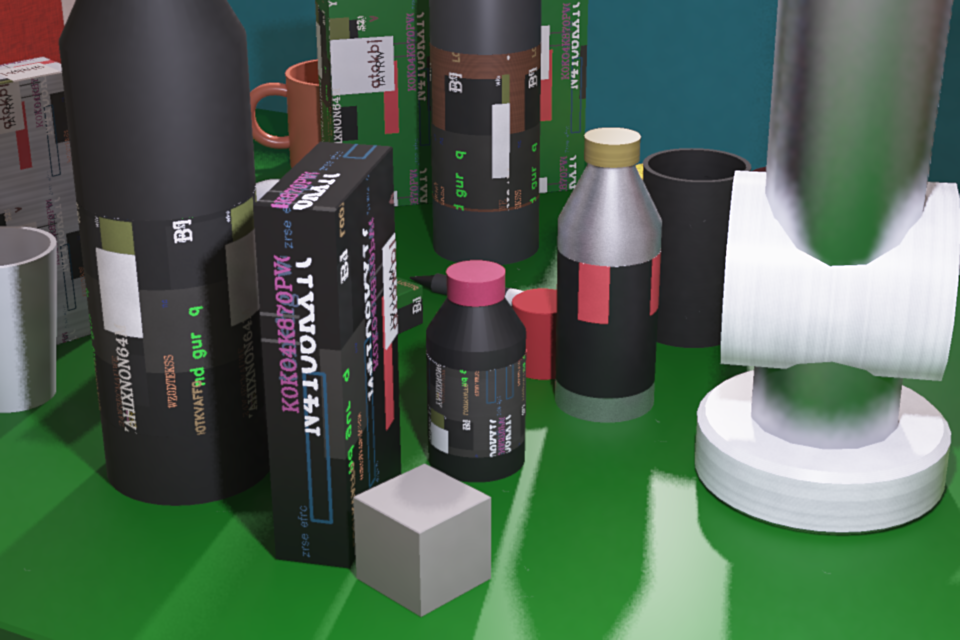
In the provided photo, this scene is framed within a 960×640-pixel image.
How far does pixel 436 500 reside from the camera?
2.396 ft

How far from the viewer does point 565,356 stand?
0.89 meters

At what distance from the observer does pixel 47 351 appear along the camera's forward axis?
91.0 cm

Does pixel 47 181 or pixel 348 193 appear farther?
pixel 47 181

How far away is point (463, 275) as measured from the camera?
81.0 centimetres

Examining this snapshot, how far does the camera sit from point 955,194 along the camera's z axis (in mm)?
763

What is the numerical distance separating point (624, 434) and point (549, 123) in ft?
1.34

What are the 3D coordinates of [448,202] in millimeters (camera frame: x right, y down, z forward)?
(-22, -81, 1105)

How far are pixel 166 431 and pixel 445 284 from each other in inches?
11.91

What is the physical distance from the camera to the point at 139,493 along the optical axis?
0.82 m

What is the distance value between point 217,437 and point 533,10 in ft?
1.32

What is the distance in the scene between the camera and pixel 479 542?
737 mm

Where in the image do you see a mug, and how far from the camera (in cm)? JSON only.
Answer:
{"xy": [692, 240], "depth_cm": 95.8}

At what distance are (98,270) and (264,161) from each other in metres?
0.56

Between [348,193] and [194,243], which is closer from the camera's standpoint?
[348,193]

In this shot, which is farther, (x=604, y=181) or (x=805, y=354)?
(x=604, y=181)

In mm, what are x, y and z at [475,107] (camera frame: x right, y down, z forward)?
(-3, -142, 1067)

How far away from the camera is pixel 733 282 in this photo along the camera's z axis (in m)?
0.76
